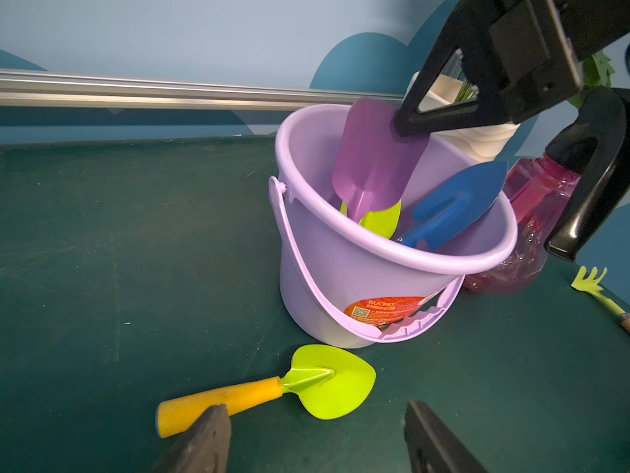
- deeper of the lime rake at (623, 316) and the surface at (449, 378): lime rake at (623, 316)
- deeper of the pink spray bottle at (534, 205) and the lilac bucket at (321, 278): pink spray bottle
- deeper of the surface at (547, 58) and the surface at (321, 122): surface at (321, 122)
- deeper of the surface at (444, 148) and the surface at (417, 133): surface at (444, 148)
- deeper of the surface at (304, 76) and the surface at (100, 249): surface at (304, 76)
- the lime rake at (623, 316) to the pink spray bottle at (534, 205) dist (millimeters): 322
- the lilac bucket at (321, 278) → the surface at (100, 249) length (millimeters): 264
